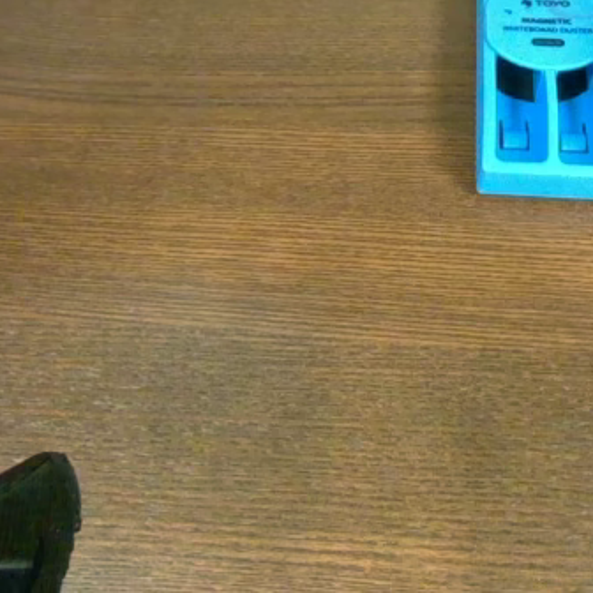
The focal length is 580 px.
Tell me how to nudge the arm so it's aiming right at the blue whiteboard duster. Tell me briefly. Go 7.2 centimeters to the right and 3.9 centimeters up.
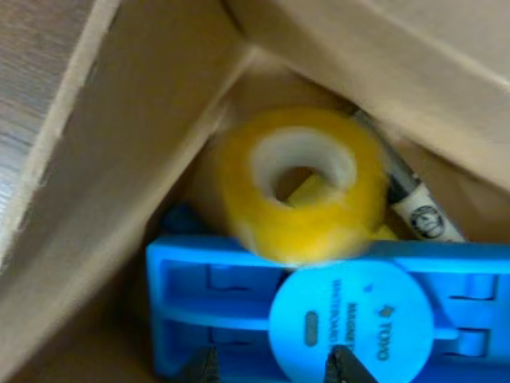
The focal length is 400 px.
Tell me how to nudge the arm so it's aiming right at the yellow tape roll at [296, 137]. Tell me briefly. Go 0.7 centimeters to the right and 3.9 centimeters up.
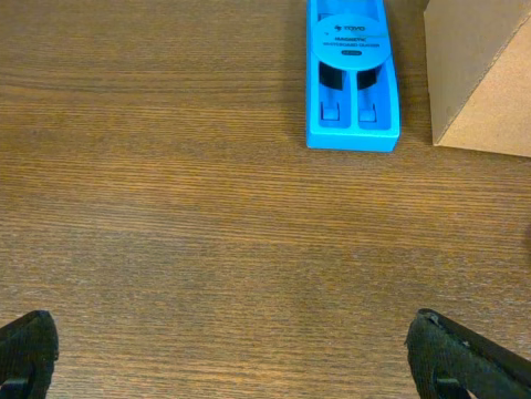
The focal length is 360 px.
Tell me how to nudge the arm so it's aiming right at the blue whiteboard duster. Tell me briefly. Go 7.2 centimeters to the right and 3.9 centimeters up.
